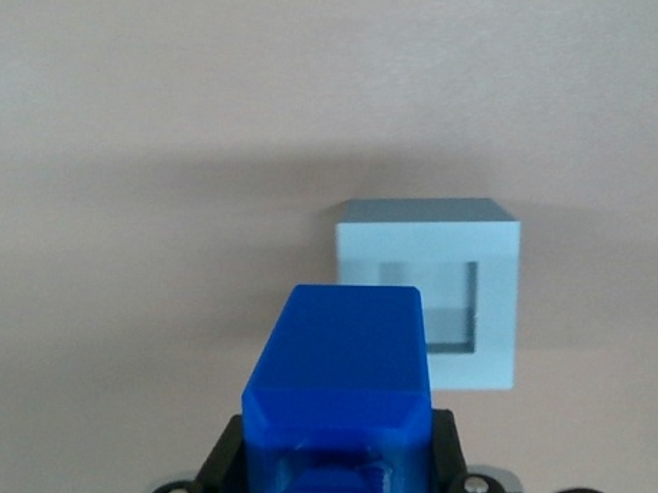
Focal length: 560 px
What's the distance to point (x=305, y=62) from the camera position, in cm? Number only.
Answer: 33.1
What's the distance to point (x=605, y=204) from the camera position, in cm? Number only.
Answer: 33.0
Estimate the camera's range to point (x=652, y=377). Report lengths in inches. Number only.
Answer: 13.9
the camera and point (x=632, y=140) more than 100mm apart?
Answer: Yes.
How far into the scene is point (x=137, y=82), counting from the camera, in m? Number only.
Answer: 0.344
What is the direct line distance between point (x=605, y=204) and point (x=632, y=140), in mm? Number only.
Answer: 42
